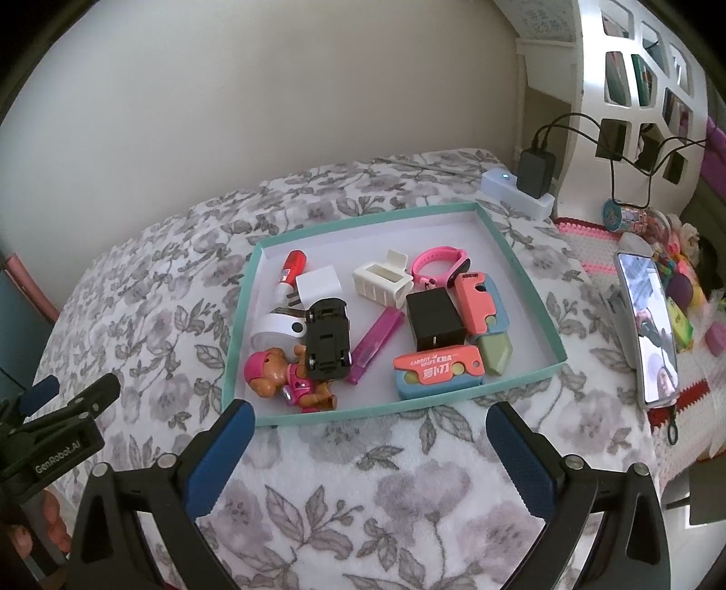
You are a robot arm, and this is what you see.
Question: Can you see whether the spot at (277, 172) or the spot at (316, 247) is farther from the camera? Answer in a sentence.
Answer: The spot at (277, 172) is the more distant one.

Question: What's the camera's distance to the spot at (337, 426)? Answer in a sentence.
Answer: It's roughly 8.5 inches from the lens.

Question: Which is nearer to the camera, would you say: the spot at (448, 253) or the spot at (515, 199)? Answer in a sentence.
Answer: That would be the spot at (448, 253).

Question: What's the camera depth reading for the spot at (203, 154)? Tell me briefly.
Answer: 19.0 inches from the camera.

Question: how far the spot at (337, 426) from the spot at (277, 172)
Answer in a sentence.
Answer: It comes to 22.0 inches.

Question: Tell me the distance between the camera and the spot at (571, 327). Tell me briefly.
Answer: 9.0 inches.

